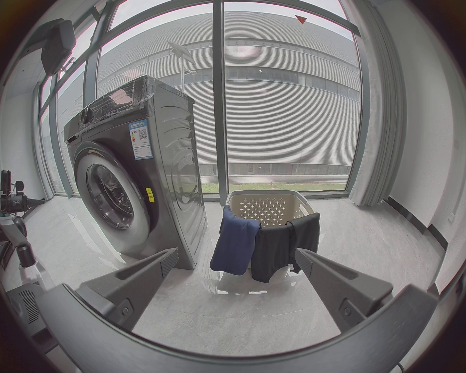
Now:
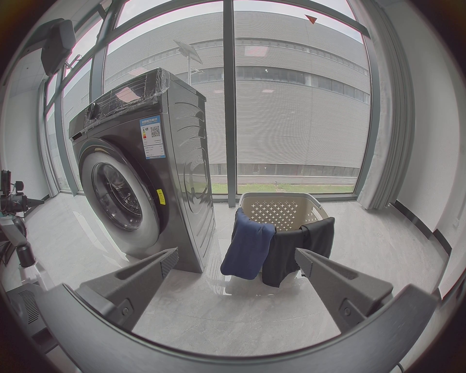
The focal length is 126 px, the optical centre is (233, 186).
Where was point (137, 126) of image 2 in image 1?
[127, 129]
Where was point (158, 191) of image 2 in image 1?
[147, 189]
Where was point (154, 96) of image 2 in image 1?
[141, 102]
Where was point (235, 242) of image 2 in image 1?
[221, 238]
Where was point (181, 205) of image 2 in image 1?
[170, 204]
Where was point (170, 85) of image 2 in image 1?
[156, 91]
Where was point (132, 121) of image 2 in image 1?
[123, 125]
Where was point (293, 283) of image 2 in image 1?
[283, 279]
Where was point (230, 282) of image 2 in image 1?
[222, 279]
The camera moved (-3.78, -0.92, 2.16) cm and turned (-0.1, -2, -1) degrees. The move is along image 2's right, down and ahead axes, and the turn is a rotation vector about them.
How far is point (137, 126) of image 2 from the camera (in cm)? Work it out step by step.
In image 1: (127, 129)
Lens distortion: too large to triangulate
Estimated depth ~ 26.6 cm
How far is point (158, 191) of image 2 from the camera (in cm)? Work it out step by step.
In image 1: (147, 189)
Lens distortion: too large to triangulate
Estimated depth ~ 35.0 cm
